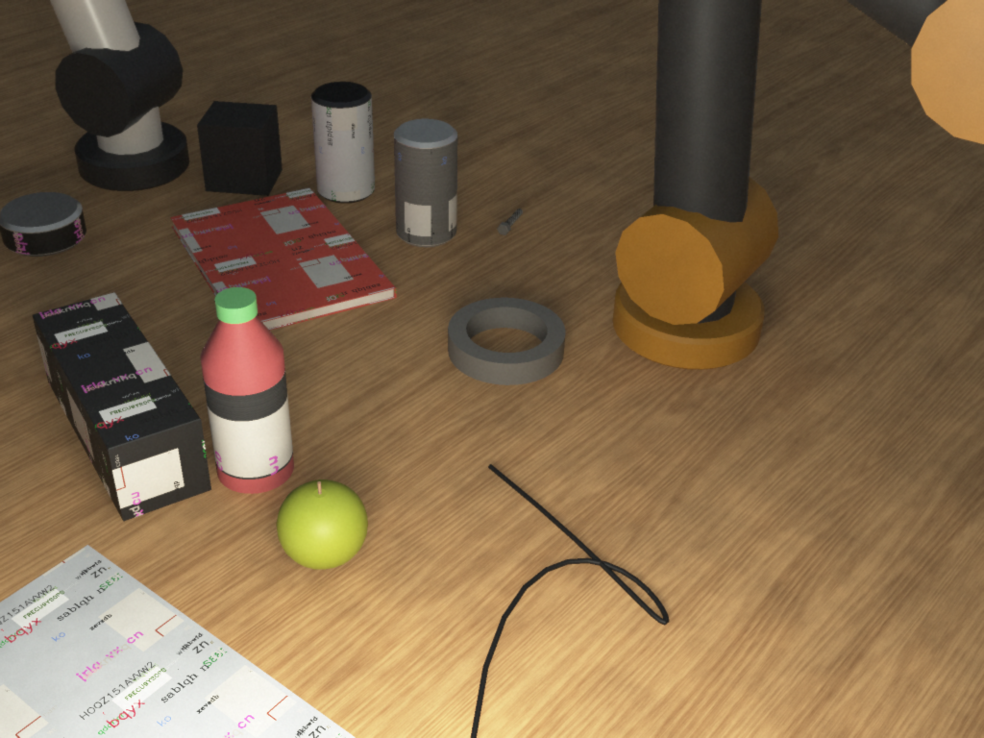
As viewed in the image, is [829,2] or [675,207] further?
[829,2]

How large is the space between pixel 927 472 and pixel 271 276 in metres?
0.65

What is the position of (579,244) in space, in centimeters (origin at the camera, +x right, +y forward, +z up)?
(9.5, 128.4, 13.5)

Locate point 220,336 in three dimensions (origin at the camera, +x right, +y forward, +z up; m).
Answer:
(-0.202, 0.880, 0.024)

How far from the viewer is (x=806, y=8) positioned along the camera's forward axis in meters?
1.92

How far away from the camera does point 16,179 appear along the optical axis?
1370 mm

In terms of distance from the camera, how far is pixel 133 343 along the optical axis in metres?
0.98

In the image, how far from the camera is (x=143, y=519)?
0.92 meters

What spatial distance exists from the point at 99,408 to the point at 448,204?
1.537 ft

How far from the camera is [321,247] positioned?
1.24 m

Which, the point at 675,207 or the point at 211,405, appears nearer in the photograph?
the point at 211,405

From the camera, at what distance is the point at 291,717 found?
0.77 meters

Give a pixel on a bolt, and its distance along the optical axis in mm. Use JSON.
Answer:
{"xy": [509, 222], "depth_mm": 1300}

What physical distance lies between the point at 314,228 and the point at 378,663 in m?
0.59

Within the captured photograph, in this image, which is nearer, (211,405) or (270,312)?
(211,405)

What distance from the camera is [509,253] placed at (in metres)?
1.26

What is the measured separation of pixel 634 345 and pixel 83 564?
1.719ft

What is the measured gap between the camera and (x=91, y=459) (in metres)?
0.97
